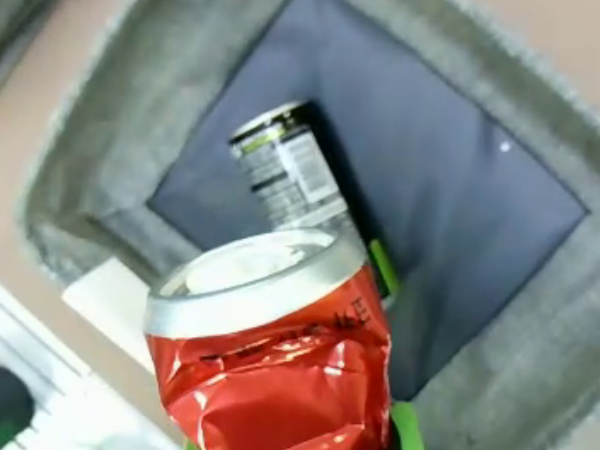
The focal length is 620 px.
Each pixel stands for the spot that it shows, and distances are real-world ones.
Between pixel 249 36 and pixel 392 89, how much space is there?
8.3cm

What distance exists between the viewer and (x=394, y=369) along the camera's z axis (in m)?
0.365

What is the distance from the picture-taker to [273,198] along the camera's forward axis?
30.7 cm

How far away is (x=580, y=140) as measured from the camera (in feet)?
0.944

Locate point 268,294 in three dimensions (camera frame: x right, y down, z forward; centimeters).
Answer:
(-0.6, 1.3, 11.7)

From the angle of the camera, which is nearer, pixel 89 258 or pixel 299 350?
pixel 299 350

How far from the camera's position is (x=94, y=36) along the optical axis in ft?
1.165

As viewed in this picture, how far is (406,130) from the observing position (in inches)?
13.35

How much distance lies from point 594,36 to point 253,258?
0.291m

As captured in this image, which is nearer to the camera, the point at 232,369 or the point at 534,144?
the point at 232,369

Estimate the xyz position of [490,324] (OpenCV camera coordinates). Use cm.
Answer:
(11.3, 5.7, 35.3)

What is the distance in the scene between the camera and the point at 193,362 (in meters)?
0.119

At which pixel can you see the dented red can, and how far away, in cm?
(287, 440), 11.9 cm

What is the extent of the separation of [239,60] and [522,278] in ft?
0.665

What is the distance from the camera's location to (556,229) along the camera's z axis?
339 millimetres

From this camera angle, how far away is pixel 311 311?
11.8 cm

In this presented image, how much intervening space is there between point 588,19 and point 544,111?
86mm

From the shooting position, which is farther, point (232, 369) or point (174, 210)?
point (174, 210)
